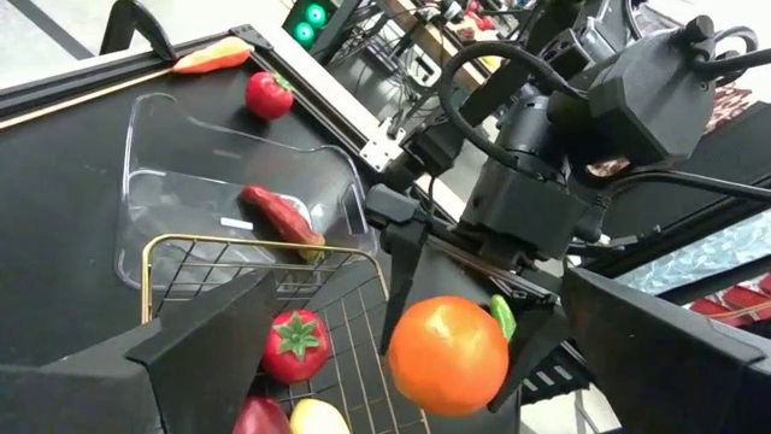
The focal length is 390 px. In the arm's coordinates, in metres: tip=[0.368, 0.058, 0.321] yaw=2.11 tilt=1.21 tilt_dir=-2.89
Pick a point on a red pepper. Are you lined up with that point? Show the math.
Red pepper: pixel (280, 217)
Where the gripper would land if lowered straight down: below the picture
Offset right in the picture ≈ 0.036 m
Offset up in the picture ≈ 0.279 m
Picture right, in the arm's axes = (cos(yaw), sin(yaw)) = (cos(2.11), sin(2.11)) = (-0.513, 0.858)
Picture up, in the arm's axes = (-sin(yaw), cos(yaw)) = (-0.858, -0.513)
Move = offset right × picture right + offset up × picture up = 0.036 × (-0.513, 0.858) + 0.279 × (-0.858, -0.513) = (-0.258, -0.112) m
New position = tip + move = (0.368, 0.058) + (-0.258, -0.112) = (0.110, -0.054) m
Distance to move = √((-0.258)² + (-0.112)²) = 0.281 m
Lined up (within 0.02 m)? 0.281 ≥ 0.02, so no
